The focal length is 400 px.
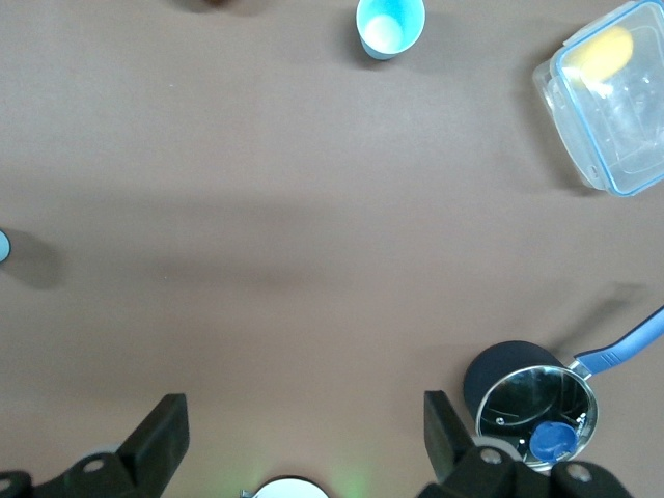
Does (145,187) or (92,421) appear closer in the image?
(145,187)

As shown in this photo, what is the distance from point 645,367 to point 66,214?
36.49 inches

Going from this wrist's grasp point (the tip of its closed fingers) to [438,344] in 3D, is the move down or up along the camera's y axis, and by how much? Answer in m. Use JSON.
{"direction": "down", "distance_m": 0.089}

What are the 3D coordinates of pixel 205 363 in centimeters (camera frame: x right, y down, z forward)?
(-20.8, 18.3, 64.6)

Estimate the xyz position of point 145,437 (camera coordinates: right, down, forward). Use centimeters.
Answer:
(-5.6, 5.5, 11.8)

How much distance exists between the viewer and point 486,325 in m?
0.624

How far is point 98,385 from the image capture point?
657 millimetres

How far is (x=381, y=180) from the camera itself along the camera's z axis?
1.893ft

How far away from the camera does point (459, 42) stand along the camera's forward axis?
1.748 feet

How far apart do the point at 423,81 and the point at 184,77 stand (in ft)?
1.079

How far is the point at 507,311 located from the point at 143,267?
1.850 ft

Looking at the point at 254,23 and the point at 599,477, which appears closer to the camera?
the point at 599,477

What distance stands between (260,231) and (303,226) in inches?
2.52

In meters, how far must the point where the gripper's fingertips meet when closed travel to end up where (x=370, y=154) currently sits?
0.455

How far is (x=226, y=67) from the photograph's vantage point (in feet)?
1.789

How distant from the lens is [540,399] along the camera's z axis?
0.551 m

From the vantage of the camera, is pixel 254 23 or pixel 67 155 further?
pixel 67 155

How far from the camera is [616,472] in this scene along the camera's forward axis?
67.7 centimetres

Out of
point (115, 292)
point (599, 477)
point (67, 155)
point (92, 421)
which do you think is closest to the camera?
point (599, 477)

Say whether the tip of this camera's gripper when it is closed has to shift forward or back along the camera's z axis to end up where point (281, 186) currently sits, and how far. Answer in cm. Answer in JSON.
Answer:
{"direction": "forward", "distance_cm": 41.7}

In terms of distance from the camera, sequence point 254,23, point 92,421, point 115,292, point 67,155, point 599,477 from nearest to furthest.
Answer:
point 599,477
point 254,23
point 67,155
point 115,292
point 92,421

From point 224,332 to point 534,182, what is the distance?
1.699ft

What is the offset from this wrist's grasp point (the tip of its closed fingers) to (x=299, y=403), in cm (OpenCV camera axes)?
(-4.7, 19.1, 49.6)

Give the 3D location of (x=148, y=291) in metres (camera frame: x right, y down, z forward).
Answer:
(-0.288, 0.063, 0.620)

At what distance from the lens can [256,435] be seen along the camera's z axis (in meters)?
0.675

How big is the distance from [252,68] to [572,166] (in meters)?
0.469

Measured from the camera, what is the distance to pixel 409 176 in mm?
575
